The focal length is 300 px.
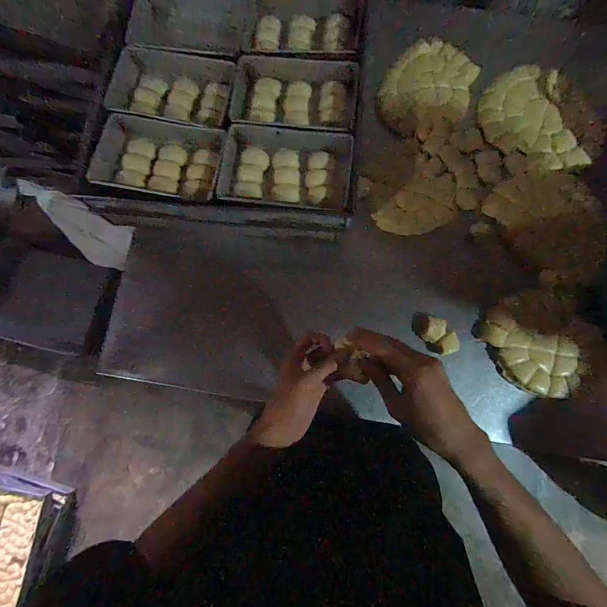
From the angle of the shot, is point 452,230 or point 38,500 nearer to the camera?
point 452,230

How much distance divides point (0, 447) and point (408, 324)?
5.927 ft

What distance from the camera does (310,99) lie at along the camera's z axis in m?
0.524

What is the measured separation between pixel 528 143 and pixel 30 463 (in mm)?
2007

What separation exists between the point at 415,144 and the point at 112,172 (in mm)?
547

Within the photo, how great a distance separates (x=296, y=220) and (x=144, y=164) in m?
0.294

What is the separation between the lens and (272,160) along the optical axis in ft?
1.687

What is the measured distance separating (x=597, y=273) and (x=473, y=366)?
247 mm

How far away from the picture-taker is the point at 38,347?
1394 millimetres

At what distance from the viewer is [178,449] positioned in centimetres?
130.7

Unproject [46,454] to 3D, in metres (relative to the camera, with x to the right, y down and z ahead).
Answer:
(-1.117, 0.657, 1.299)

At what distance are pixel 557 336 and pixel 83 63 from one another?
2.933 ft

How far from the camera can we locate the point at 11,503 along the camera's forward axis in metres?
1.125

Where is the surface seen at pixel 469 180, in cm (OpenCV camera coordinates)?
(30.9, -22.9, 55.7)

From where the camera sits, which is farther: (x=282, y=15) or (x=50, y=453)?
(x=50, y=453)

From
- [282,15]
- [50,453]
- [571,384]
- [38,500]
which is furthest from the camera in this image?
[50,453]

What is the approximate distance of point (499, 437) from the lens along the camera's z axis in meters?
0.494

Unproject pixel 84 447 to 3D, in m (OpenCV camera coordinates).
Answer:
(-0.950, 0.624, 1.300)

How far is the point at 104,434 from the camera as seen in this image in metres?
1.313

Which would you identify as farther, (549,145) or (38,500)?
(38,500)

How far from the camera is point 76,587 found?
0.930 ft

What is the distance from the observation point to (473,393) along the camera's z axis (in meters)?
0.510

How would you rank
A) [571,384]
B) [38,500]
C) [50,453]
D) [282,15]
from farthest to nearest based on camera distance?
[50,453], [38,500], [282,15], [571,384]
